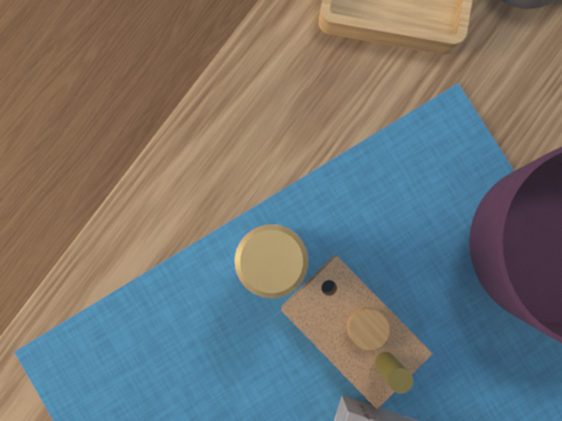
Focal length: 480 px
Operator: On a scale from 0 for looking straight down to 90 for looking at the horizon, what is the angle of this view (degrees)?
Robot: 3
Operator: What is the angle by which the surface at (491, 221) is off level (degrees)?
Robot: 84
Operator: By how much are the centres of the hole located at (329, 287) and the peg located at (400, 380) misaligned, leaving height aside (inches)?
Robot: 3
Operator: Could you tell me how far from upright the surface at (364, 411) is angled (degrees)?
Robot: 0
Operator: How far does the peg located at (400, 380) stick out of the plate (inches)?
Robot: 2
